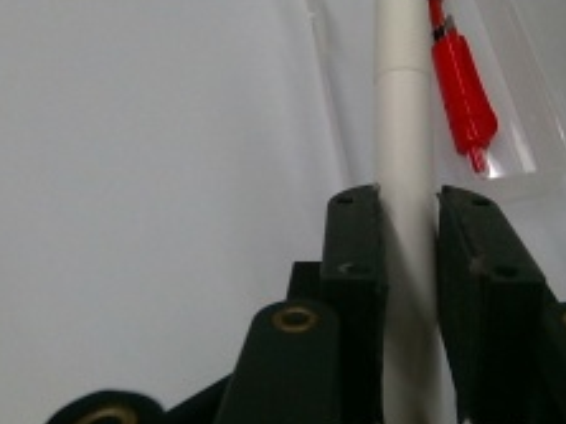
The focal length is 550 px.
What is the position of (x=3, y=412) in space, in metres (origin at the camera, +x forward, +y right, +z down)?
(0.168, -0.078, 0.056)

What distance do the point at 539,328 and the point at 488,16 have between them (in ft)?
0.586

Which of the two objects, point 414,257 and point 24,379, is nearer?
point 414,257

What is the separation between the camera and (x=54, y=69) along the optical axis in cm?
21.7

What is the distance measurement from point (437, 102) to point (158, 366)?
12.8cm

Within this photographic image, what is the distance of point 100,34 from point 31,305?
0.107m

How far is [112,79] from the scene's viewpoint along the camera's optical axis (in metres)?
0.213

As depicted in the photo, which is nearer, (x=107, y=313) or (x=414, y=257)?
(x=414, y=257)

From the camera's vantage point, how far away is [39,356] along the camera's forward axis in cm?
17.4

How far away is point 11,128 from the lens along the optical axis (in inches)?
8.19

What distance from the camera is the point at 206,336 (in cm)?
17.1

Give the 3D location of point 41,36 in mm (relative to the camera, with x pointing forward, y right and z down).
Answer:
(224, -92, -68)

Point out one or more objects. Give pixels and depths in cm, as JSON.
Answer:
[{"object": "red pen", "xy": [445, 39], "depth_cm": 19.4}, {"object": "white pen", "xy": [402, 115], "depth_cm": 10.5}]

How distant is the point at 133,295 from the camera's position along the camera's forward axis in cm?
17.8

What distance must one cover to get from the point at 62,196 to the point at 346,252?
5.63 inches

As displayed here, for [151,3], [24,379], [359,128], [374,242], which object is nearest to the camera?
[374,242]

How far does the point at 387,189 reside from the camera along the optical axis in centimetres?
10.1

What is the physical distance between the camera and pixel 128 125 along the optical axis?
0.204m
